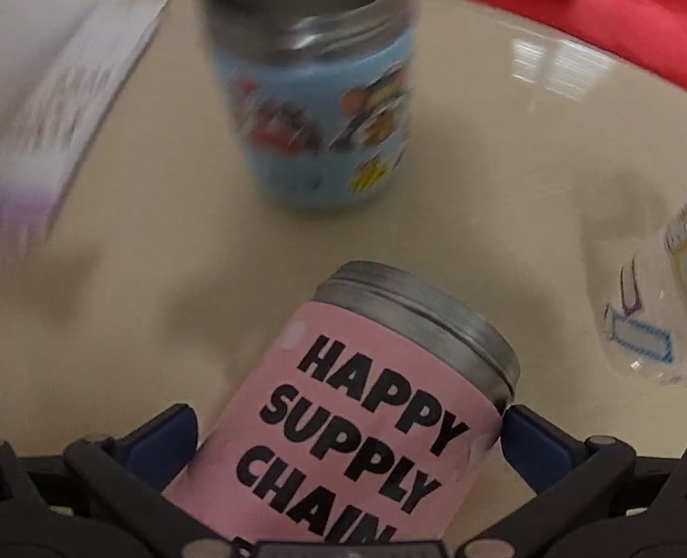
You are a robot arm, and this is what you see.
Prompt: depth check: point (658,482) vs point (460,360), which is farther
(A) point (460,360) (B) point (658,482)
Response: (A)

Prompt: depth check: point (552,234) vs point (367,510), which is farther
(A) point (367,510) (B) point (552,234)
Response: (B)

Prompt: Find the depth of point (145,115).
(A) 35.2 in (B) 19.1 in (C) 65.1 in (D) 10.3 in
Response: (D)

